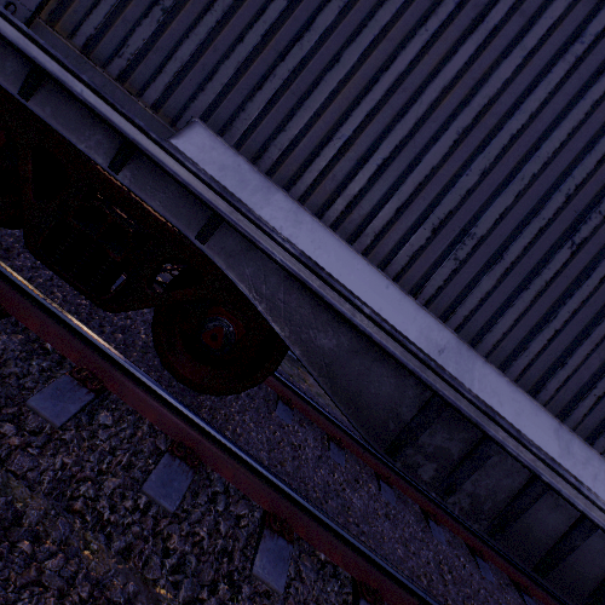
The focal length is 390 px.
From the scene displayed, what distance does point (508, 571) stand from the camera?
512 cm

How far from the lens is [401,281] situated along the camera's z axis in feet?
8.77

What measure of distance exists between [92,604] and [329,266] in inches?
76.3

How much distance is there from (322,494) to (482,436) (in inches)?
59.6

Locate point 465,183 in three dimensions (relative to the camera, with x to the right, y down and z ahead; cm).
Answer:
(110, -81, 256)

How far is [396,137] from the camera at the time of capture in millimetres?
2517

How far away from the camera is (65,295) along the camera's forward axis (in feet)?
10.5

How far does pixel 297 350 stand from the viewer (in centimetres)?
261

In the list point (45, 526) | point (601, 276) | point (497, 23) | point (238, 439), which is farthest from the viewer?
point (238, 439)

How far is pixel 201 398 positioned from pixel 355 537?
1.59 meters

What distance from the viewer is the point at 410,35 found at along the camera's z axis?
8.02 ft

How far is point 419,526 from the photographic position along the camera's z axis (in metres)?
4.48

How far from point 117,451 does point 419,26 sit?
3229mm

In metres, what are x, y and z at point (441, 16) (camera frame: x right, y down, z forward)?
(0.90, -1.87, 2.42)

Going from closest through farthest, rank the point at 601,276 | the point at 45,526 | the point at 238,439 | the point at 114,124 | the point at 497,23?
the point at 45,526, the point at 114,124, the point at 497,23, the point at 601,276, the point at 238,439

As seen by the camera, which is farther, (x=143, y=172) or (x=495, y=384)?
(x=495, y=384)

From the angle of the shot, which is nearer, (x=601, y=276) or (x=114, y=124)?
(x=114, y=124)

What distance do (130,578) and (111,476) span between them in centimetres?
51

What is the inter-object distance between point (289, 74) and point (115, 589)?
114 inches

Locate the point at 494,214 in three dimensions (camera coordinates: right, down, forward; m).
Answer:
(1.30, -0.60, 2.59)

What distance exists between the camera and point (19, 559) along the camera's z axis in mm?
1533

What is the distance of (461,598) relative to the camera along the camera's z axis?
3.71 m

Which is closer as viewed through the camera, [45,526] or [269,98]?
[45,526]
